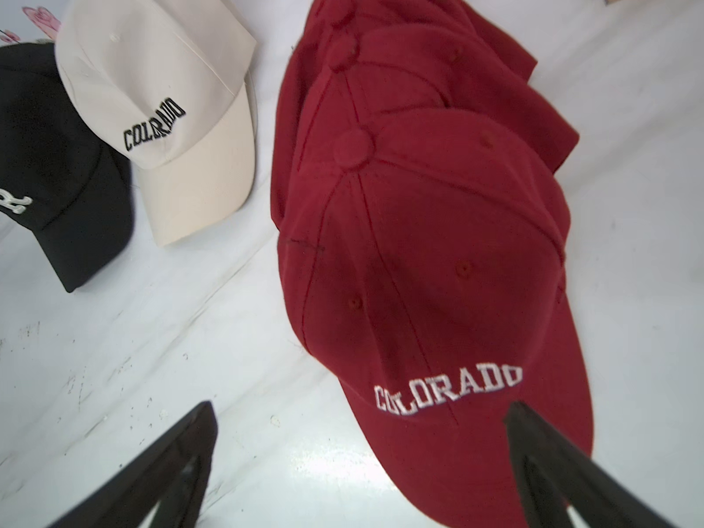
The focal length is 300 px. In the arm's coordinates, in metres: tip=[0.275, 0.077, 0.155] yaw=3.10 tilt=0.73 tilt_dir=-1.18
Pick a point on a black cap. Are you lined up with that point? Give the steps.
Black cap: pixel (27, 158)
Going straight down, the gripper lands at: (399, 384)
Error right in the picture ≈ -0.398 m
Error up in the picture ≈ 0.179 m
Picture right, in the arm's axes = (cos(yaw), sin(yaw)) = (cos(3.10), sin(3.10)) = (-0.999, 0.042)
Picture up, in the arm's axes = (-sin(yaw), cos(yaw)) = (-0.042, -0.999)
Move = error right × picture right + error up × picture up = -0.398 × (-0.999, 0.042) + 0.179 × (-0.042, -0.999) = (0.390, -0.196) m
New position = tip + move = (0.275, 0.077) + (0.390, -0.196) = (0.665, -0.119) m
Length of the move = √(0.390² + (-0.196)²) = 0.436 m
Lined up (within 0.02 m)? 0.436 ≥ 0.02, so no
